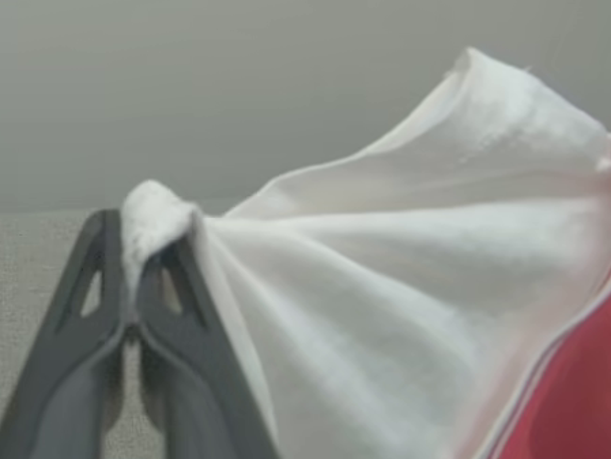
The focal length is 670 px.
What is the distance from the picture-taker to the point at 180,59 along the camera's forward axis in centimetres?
67.6

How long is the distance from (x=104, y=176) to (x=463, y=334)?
64.8cm

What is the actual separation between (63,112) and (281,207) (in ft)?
1.99

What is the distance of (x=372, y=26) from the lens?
2.371 ft

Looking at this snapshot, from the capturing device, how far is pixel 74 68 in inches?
25.30

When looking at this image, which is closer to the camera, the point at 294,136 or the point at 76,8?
the point at 76,8

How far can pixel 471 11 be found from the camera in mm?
750

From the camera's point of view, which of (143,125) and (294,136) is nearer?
(143,125)

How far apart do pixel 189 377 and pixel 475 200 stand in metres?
0.10

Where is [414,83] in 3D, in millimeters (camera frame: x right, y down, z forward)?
(115, -162, 787)

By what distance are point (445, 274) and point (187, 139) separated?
2.053 feet

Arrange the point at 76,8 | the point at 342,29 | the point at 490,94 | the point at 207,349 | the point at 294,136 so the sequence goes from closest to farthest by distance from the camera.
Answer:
the point at 207,349 → the point at 490,94 → the point at 76,8 → the point at 342,29 → the point at 294,136

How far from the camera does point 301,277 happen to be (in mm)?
127

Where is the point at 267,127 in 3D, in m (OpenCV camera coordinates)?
(-0.042, -0.116, 0.767)

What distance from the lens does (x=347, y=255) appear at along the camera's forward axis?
5.29 inches

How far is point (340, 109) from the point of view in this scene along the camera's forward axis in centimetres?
78.2

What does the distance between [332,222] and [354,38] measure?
0.63 m

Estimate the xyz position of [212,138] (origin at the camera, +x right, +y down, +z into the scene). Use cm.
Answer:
(-10.1, -10.3, 75.4)

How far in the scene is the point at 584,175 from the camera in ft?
0.54

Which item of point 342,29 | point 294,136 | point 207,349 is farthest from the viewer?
point 294,136

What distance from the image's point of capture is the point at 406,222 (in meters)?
0.14

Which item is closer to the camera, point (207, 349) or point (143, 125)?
point (207, 349)

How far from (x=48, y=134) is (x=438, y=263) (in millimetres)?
626
